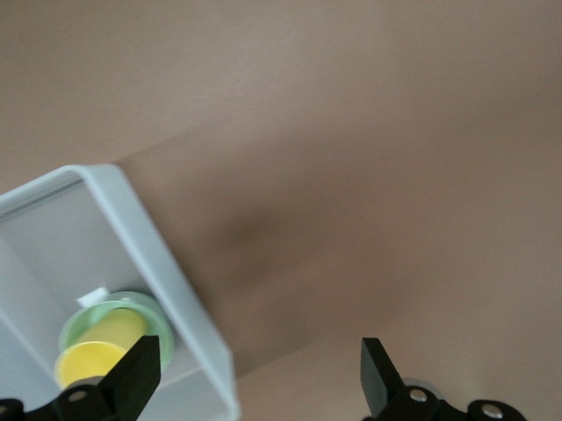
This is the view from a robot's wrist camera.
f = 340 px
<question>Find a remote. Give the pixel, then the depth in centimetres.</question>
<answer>I don't see any remote in this image.</answer>
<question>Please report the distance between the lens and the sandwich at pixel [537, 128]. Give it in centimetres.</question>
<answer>I'd need a view that shows the sandwich, and this one doesn't.</answer>
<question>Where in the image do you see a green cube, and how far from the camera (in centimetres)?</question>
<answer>The camera can't see the green cube from here.</answer>
